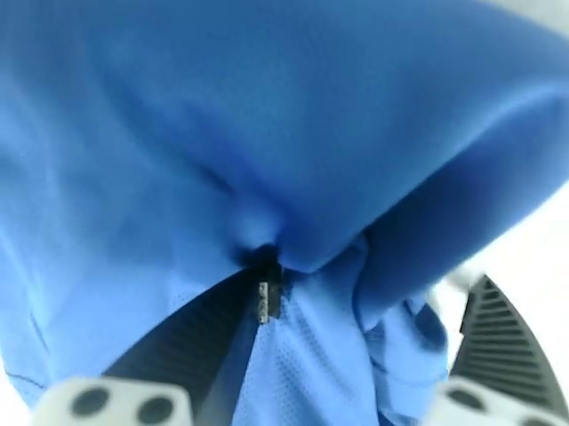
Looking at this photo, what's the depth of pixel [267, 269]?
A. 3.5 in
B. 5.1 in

B

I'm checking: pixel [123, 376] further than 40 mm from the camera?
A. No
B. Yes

B

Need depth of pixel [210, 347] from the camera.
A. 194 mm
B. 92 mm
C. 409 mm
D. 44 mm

B

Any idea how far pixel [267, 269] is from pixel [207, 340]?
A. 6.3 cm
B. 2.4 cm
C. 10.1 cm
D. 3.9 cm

D

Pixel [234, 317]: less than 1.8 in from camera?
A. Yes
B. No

B

